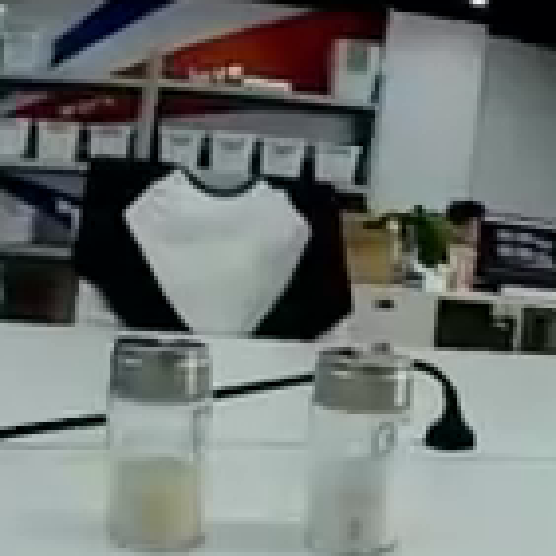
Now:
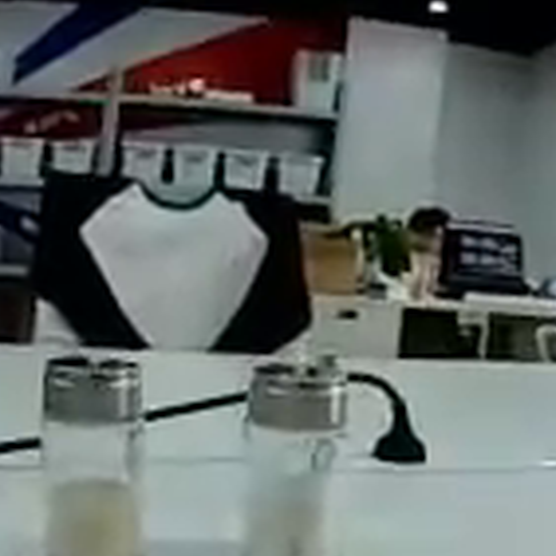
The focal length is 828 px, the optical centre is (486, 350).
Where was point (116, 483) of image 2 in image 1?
[181, 461]
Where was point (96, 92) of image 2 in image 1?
[135, 77]
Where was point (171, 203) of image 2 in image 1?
[215, 189]
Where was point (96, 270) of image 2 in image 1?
[139, 254]
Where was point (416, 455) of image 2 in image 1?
[465, 442]
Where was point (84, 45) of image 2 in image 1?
[124, 30]
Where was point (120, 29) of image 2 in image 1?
[159, 16]
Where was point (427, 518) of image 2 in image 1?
[482, 502]
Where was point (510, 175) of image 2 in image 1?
[548, 170]
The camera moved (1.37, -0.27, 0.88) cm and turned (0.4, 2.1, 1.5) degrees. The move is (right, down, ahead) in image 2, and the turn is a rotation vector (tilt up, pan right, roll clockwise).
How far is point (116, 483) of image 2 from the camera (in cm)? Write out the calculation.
Match in image 1: (181, 461)
Lens distortion: too large to triangulate
Depth ≈ 31.7 cm
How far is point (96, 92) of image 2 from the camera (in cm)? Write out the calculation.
Match in image 1: (135, 77)
Lens distortion: too large to triangulate
Depth ≈ 459.0 cm
